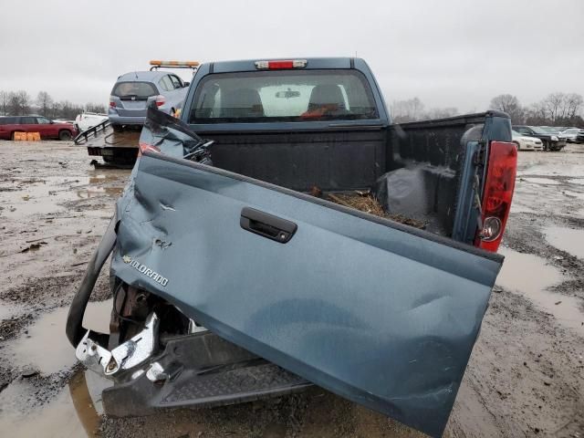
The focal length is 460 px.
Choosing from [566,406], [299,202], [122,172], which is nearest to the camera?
[299,202]

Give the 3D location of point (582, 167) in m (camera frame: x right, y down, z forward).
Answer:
(11.68, -2.07, 18.38)

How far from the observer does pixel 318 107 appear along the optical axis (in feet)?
14.2

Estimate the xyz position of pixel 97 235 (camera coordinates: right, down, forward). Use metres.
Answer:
(-2.63, 0.23, 6.17)

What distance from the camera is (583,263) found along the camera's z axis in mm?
5660

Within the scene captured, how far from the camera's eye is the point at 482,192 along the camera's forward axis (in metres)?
2.10

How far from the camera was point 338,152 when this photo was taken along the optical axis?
166 inches

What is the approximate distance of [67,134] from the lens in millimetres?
31812

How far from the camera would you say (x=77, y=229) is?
6527mm

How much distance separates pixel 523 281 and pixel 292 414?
11.5 ft

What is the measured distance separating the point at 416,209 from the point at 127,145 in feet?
34.8

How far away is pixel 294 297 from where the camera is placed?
68.2 inches

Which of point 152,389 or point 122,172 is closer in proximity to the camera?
point 152,389

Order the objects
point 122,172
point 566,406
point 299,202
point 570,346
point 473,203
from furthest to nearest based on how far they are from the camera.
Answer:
1. point 122,172
2. point 570,346
3. point 566,406
4. point 473,203
5. point 299,202

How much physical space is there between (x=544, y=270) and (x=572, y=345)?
191 centimetres

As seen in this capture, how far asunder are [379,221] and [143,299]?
4.07 ft

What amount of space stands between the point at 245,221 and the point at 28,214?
7.08m

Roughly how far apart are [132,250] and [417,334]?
130 centimetres

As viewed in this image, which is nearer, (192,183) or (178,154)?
(192,183)

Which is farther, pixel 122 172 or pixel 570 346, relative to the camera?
pixel 122 172

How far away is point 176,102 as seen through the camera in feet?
40.9

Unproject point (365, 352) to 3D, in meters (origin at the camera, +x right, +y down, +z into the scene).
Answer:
(0.27, 0.48, 1.65)

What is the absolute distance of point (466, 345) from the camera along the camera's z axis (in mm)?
1611
